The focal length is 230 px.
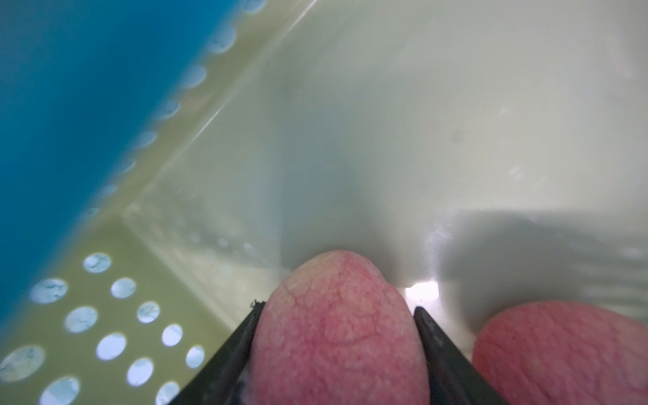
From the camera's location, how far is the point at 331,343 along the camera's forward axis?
0.065m

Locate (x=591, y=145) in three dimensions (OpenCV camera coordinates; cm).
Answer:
(9.4, -1.5, 8.2)

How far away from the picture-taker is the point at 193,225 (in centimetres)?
11.5

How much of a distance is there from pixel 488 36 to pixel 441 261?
0.085m

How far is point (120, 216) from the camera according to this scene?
0.115 meters

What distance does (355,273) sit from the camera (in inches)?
3.23

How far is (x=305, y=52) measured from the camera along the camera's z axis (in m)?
0.085

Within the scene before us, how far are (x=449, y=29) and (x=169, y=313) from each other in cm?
16.8

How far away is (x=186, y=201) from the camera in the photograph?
110 millimetres

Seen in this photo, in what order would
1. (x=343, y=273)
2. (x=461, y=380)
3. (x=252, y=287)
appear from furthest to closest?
(x=252, y=287)
(x=343, y=273)
(x=461, y=380)

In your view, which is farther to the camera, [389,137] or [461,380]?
[389,137]

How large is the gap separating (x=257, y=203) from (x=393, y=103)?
0.072 m

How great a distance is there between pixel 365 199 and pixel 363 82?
0.146 feet

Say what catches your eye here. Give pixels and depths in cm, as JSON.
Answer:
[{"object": "peach", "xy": [336, 346], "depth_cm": 6.5}, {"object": "basket", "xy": [147, 280], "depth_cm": 11.3}]

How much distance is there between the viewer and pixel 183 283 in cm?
12.4

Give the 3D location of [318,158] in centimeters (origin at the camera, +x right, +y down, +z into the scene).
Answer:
(-0.7, -1.3, 9.7)

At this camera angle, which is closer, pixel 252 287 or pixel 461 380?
pixel 461 380

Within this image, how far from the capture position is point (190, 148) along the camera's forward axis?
101 mm
